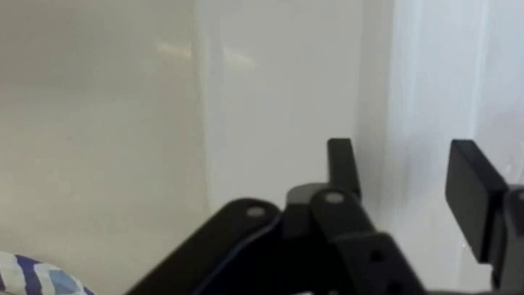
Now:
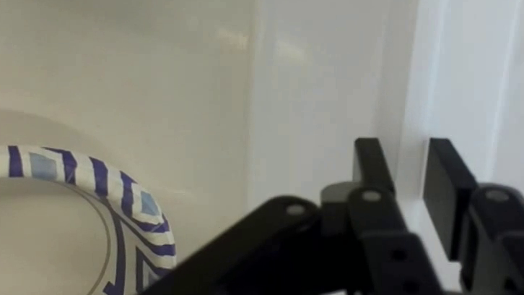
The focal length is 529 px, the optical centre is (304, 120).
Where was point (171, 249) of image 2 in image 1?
out of view
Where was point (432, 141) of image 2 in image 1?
moved
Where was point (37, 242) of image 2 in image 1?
out of view
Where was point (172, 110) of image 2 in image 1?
[71, 164]
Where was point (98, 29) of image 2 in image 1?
out of view
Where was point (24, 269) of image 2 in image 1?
out of view
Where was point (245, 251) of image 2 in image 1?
on the gripper
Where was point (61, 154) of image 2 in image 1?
out of view
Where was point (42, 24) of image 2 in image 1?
out of view
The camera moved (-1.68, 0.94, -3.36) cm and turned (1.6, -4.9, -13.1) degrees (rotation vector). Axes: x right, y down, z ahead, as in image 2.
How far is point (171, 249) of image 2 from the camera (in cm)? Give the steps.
Match in image 1: out of view, so can't triangulate
Estimated depth ≈ 26.2 cm
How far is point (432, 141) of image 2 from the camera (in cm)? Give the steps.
Match in image 1: it moved, so can't triangulate
Estimated depth ≈ 16.3 cm
